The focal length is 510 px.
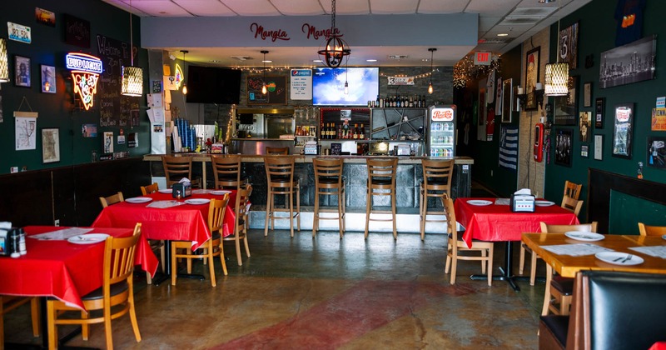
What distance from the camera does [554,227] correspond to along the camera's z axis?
396 cm

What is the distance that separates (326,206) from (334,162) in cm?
98

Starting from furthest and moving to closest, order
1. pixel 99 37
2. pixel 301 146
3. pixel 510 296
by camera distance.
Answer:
1. pixel 301 146
2. pixel 99 37
3. pixel 510 296

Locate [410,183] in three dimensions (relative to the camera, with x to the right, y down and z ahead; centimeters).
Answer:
(122, 14, 795)

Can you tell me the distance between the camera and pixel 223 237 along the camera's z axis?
578 centimetres

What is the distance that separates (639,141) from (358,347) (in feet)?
13.6

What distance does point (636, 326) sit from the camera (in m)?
2.27

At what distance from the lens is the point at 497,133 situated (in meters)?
12.1

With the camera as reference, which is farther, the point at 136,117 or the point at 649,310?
the point at 136,117

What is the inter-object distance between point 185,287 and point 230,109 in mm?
7163

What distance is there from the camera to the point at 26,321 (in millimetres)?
4250

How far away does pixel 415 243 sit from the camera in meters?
7.11

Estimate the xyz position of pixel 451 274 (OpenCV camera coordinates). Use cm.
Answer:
(124, 104, 527)

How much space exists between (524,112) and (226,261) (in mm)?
6837

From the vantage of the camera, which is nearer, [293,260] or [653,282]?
[653,282]

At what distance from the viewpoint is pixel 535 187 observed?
31.1 ft

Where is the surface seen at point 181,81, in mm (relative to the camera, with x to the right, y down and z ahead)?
(-3068, -1902, 10266)

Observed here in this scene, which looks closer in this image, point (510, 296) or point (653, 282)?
point (653, 282)

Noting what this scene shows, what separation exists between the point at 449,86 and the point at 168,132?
238 inches

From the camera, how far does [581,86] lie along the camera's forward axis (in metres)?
7.49

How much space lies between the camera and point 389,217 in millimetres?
7863

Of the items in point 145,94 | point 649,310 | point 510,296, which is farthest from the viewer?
point 145,94

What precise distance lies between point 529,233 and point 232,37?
20.4 feet
